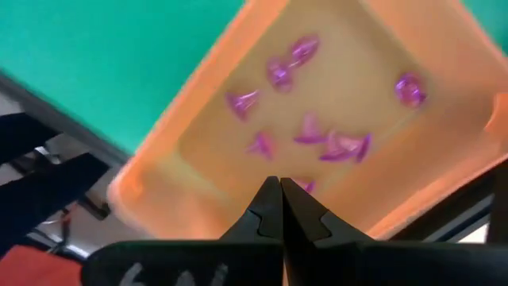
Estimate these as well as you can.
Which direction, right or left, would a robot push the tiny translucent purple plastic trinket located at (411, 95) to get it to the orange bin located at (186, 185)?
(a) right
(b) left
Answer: (b) left
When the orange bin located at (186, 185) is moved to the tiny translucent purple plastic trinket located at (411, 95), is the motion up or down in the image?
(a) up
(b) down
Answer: (a) up
